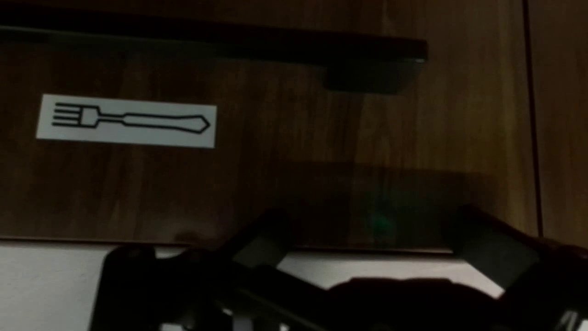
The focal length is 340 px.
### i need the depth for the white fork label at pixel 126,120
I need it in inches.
About 5.6 inches from the camera.

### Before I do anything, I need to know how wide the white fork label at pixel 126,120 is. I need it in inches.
Close to 0.7 inches.

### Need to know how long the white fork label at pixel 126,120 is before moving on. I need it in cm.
I make the white fork label at pixel 126,120 about 7.3 centimeters.

